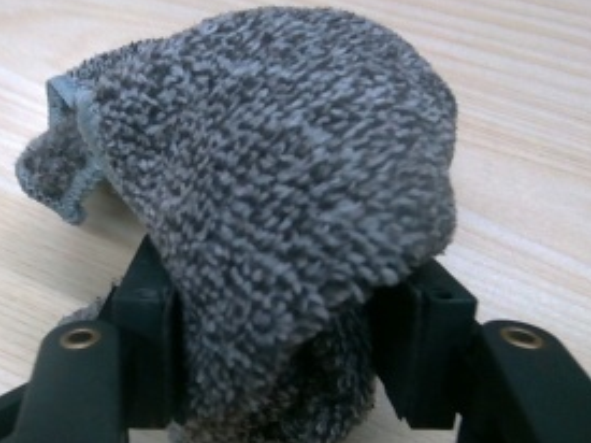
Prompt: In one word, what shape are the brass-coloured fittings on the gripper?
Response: Round

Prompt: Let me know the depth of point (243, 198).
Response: Roughly 2.7 inches.

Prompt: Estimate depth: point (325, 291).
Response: Roughly 2.4 inches.

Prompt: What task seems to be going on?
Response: The gripper seems to be picking up or handling a cloth on a wooden surface.

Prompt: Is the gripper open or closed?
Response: Partly open, around some fabric

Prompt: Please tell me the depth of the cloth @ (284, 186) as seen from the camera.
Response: Roughly 2.6 inches.

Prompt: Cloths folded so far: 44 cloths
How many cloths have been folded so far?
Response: 44 cloths

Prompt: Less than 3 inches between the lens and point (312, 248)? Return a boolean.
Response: True

